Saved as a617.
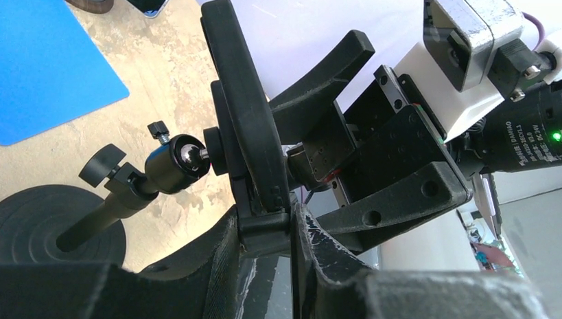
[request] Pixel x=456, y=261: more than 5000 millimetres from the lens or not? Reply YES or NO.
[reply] NO
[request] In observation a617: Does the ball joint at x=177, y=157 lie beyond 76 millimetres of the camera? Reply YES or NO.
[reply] YES
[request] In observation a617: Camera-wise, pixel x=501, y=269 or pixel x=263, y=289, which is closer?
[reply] Pixel x=263, y=289
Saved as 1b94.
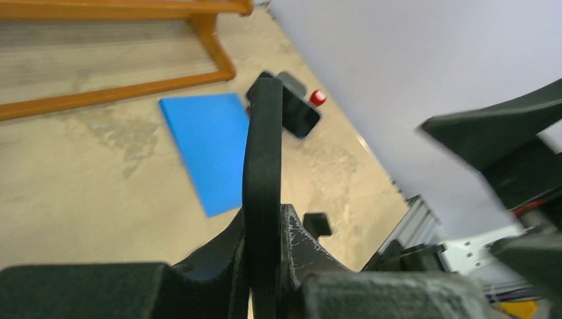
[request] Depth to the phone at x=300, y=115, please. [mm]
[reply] 577 millimetres
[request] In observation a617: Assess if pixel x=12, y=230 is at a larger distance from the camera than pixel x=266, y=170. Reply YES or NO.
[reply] YES
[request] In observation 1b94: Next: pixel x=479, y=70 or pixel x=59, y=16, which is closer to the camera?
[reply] Pixel x=59, y=16
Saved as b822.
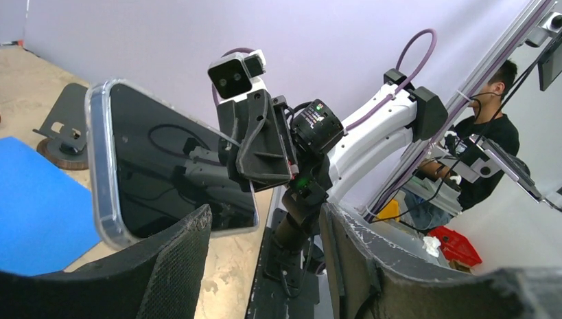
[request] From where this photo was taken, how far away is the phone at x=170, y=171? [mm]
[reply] 144 millimetres
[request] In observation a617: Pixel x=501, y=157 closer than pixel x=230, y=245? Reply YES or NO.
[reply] NO
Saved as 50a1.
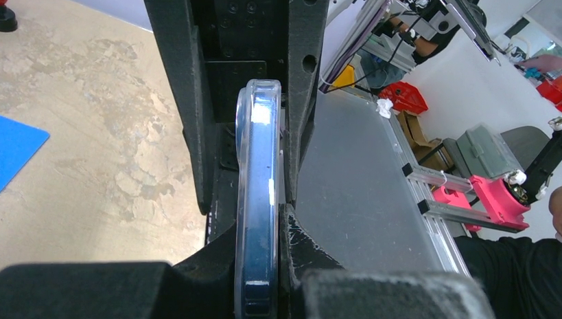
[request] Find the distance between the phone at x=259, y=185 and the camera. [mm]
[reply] 78 millimetres
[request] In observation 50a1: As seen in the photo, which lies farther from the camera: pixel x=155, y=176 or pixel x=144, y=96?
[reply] Pixel x=144, y=96
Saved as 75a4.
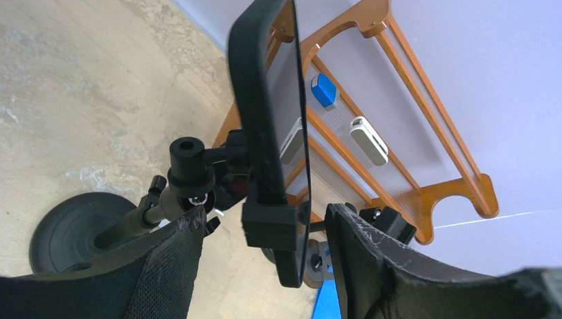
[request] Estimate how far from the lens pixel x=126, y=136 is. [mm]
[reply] 389 millimetres
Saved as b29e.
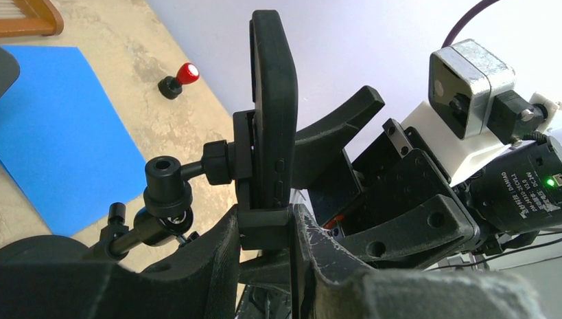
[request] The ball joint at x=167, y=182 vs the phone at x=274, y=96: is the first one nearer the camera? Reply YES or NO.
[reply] NO
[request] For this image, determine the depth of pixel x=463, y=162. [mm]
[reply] 161 millimetres
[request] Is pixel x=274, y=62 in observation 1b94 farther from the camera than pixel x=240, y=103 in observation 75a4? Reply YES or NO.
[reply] YES
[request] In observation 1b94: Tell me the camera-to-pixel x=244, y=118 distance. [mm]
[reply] 611 millimetres
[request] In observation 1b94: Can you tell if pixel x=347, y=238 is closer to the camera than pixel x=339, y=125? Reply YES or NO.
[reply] YES
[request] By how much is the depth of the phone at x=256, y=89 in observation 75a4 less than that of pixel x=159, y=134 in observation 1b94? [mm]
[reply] 418 millimetres
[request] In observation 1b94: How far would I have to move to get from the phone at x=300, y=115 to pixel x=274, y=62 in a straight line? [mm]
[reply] 263 millimetres
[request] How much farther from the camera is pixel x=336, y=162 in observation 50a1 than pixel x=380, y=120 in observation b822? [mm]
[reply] 225 millimetres
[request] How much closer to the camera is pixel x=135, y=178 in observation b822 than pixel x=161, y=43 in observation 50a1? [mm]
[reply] 31 millimetres
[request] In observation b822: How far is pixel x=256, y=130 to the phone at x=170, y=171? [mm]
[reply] 133 millimetres
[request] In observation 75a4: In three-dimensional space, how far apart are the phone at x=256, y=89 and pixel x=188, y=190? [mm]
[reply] 97 millimetres
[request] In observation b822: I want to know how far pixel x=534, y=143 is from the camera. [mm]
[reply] 2396 millimetres
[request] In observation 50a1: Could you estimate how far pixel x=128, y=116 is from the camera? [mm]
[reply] 487 millimetres
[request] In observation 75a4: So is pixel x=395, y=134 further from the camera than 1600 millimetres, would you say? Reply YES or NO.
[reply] NO
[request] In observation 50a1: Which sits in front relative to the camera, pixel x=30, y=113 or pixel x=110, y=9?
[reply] Pixel x=30, y=113
